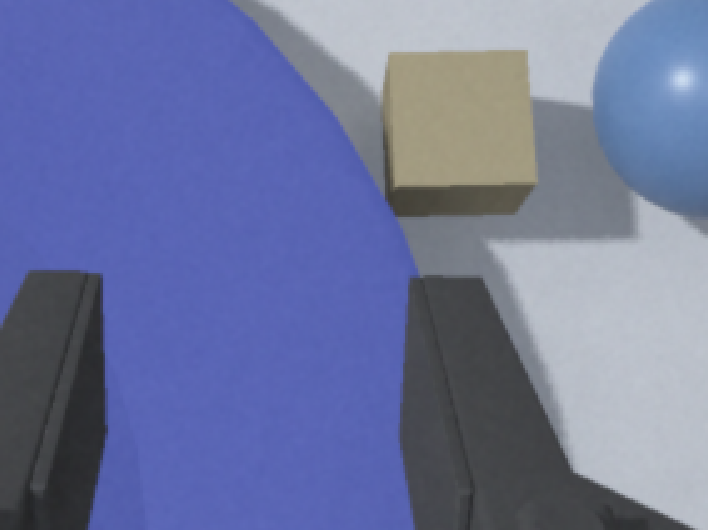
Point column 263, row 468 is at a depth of 9.0 in.
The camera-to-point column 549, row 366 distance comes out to 9.7 in.
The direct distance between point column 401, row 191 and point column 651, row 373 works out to 2.4 in.
